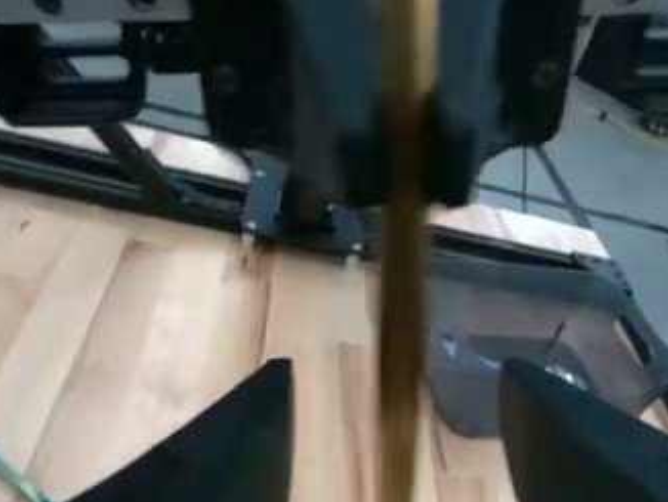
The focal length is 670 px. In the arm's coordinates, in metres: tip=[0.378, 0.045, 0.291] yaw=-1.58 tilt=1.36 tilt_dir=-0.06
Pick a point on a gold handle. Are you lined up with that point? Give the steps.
Gold handle: at (406, 203)
Where the gripper would land if it went straight down: below the image
Gap right in the image ≈ -0.012 m
Gap up in the image ≈ -0.010 m (measured parallel to the ground, though from here the point appears above the landing spot)
Image right, in the arm's axes = (cos(yaw), sin(yaw)) = (cos(-1.58), sin(-1.58)) = (-0.009, -1.000)
Image up, in the arm's axes = (-sin(yaw), cos(yaw)) = (1.000, -0.009)
Move = gap right · image right + gap up · image up = -0.012 · (-0.009, -1.000) + (-0.010) · (1.000, -0.009) = (-0.010, 0.012) m
Target = tip + move = (0.378, 0.045) + (-0.010, 0.012) = (0.368, 0.057) m
Length of the move = √((-0.010)² + 0.012²) = 0.016 m
Lined up (within 0.02 m)? 0.016 < 0.02, so yes
